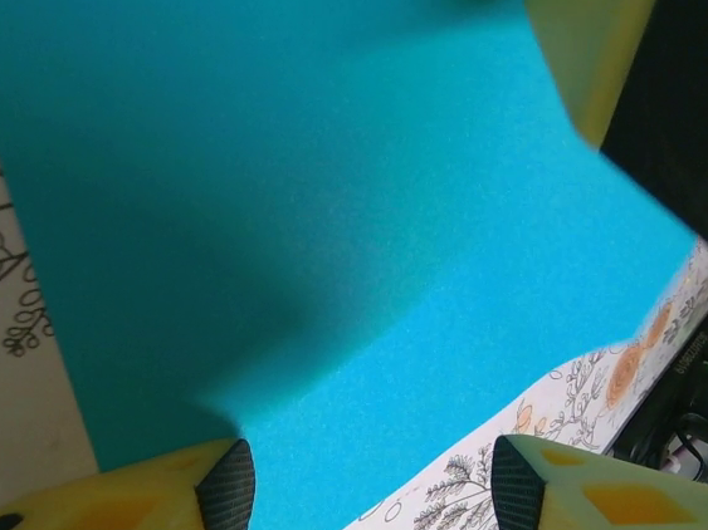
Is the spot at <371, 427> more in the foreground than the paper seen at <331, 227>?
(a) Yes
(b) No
b
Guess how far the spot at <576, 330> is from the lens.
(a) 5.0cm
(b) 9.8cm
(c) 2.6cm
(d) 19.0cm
d
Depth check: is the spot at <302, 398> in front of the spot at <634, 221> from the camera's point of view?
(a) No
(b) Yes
b
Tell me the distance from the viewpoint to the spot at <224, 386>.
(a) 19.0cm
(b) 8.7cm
b
